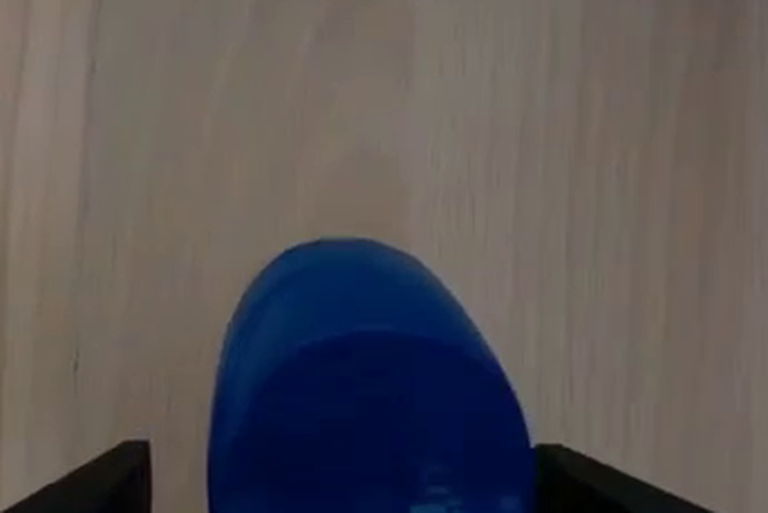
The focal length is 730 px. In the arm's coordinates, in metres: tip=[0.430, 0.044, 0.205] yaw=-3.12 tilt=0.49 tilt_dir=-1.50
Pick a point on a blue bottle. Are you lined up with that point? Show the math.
Blue bottle: at (370, 451)
Going straight down, the gripper lands at: (356, 482)
Error right in the picture ≈ 0.000 m
Error up in the picture ≈ 0.005 m
Picture right, in the arm's axes = (cos(yaw), sin(yaw)) = (cos(-3.12), sin(-3.12)) = (-1.000, -0.022)
Picture up, in the arm's axes = (-sin(yaw), cos(yaw)) = (0.022, -1.000)
Move = error right * picture right + error up * picture up = 0.000 * (-1.000, -0.022) + 0.005 * (0.022, -1.000) = (0.000, -0.005) m
Goal = tip + move = (0.430, 0.044) + (0.000, -0.005) = (0.430, 0.039) m
Distance to move = sqrt(0.000^2 + (-0.005)^2) = 0.005 m
Lined up (within 0.02 m)? 0.005 < 0.02, so yes
